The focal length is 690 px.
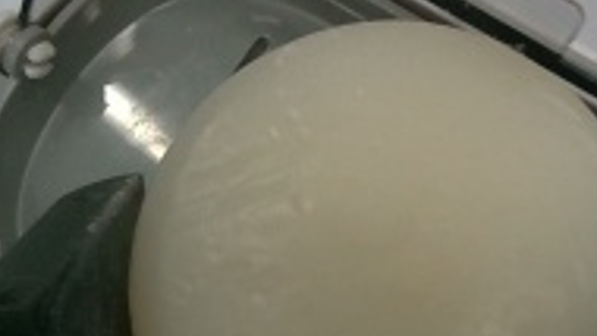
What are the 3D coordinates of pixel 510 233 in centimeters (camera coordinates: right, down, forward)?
(2.0, 0.6, 6.4)

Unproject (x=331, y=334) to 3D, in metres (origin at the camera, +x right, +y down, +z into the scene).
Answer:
(0.003, 0.016, 0.064)

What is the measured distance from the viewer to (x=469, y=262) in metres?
0.06

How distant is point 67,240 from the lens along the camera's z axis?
0.07m

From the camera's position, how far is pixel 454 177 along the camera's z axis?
0.212ft

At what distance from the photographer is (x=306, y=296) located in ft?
0.21

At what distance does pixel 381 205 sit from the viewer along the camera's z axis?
0.06 meters

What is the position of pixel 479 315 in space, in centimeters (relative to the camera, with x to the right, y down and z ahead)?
(1.7, 1.4, 6.3)

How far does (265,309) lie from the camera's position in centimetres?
6.6

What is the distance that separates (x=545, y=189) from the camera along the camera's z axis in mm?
66

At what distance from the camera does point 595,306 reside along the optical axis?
6.5 cm

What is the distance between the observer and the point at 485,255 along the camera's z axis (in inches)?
2.50
